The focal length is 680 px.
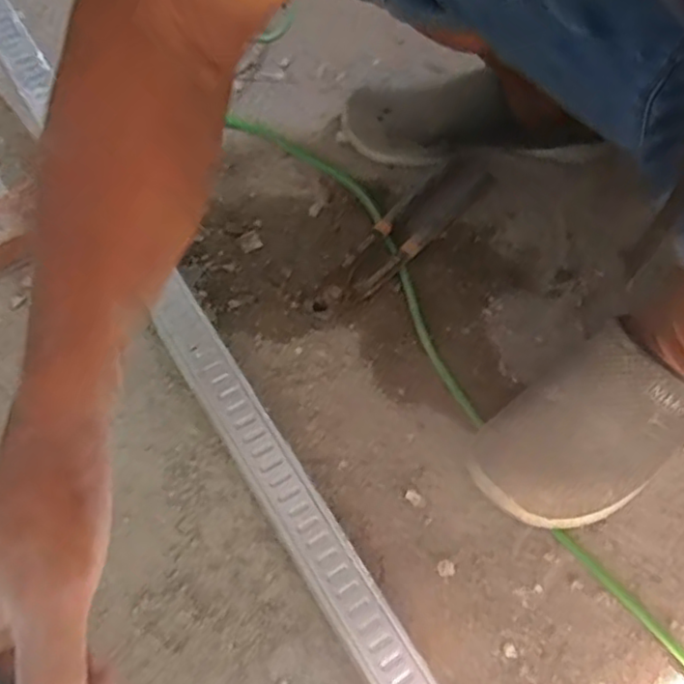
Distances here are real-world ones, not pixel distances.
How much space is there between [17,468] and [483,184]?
1.578 ft

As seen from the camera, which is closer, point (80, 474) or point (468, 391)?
point (80, 474)

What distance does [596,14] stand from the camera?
1.263 feet

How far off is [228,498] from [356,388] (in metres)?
0.129

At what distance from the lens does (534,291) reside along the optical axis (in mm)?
585

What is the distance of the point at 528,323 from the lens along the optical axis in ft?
1.864

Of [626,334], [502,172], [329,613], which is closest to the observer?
[329,613]

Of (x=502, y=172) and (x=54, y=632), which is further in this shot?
(x=502, y=172)

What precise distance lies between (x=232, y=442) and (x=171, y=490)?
6.5 centimetres

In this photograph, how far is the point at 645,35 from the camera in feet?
1.228

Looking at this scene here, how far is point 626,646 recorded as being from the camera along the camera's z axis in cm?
44.7

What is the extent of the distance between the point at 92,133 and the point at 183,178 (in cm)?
4.7

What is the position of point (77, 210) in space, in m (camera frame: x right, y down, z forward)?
(-0.120, -0.060, 0.308)

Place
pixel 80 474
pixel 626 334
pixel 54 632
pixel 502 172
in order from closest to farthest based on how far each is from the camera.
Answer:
pixel 54 632, pixel 80 474, pixel 626 334, pixel 502 172

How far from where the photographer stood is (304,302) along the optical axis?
0.572 metres

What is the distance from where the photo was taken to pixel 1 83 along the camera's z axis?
0.704 metres

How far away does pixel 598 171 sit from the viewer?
2.149ft

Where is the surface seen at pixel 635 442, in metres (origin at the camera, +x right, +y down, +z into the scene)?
(0.202, 0.069, 0.467)

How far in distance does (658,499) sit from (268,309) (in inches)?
13.17

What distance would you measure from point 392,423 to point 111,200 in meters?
0.284

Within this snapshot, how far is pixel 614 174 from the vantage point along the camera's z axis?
0.659 metres

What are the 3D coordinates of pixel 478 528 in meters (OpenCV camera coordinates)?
(0.098, 0.133, 0.483)
